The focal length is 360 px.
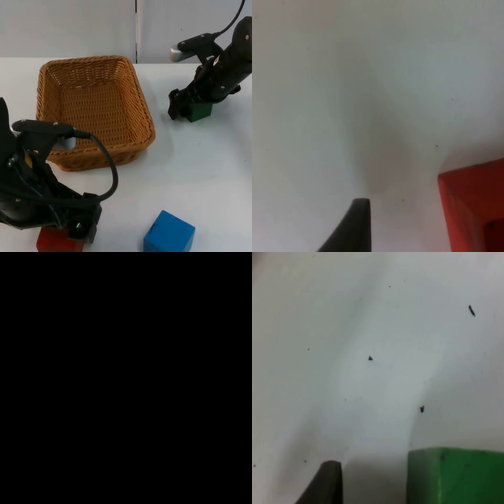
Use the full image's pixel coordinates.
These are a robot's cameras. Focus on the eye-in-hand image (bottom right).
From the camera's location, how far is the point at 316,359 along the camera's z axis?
0.137 metres

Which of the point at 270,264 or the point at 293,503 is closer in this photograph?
the point at 293,503

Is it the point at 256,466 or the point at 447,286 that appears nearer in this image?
the point at 256,466

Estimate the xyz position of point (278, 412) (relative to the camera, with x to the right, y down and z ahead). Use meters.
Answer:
(-0.038, 0.013, 0.132)

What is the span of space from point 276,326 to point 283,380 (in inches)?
0.87

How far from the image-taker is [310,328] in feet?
0.459

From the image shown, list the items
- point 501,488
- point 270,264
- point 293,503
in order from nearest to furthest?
point 501,488 → point 293,503 → point 270,264

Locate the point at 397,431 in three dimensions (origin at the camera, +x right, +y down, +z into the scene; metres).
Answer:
(0.007, 0.020, 0.133)

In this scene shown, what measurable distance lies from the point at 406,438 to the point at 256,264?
0.300ft

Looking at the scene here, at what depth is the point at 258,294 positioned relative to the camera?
0.465 feet

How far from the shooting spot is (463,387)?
0.455 ft

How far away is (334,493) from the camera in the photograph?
92mm

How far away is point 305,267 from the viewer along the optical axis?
0.477 ft

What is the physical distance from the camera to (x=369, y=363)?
13.8cm

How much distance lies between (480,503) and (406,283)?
0.094 meters

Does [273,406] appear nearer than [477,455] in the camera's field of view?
No

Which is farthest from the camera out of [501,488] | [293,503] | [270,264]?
[270,264]

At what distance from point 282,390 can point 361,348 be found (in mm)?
35

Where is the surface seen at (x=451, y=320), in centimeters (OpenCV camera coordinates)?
(2.9, -2.3, 14.4)

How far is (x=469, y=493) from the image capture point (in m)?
0.081

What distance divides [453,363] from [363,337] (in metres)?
0.036

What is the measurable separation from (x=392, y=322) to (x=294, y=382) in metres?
0.045

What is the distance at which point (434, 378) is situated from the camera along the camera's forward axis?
0.455ft
